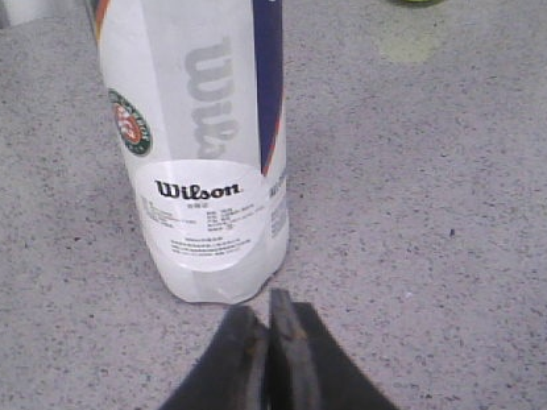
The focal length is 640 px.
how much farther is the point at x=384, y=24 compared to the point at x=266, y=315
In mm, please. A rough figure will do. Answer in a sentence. It's 214 mm farther away.
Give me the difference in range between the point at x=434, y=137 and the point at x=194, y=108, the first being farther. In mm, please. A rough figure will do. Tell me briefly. Just about 191 mm.
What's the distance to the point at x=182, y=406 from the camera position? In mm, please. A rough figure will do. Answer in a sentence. The camera is 83 mm from the point at x=182, y=406.
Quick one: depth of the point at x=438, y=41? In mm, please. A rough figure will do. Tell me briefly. Roughly 514 mm from the viewpoint.
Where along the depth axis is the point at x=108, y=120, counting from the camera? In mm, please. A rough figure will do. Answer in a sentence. The camera is 453 mm from the point at x=108, y=120.
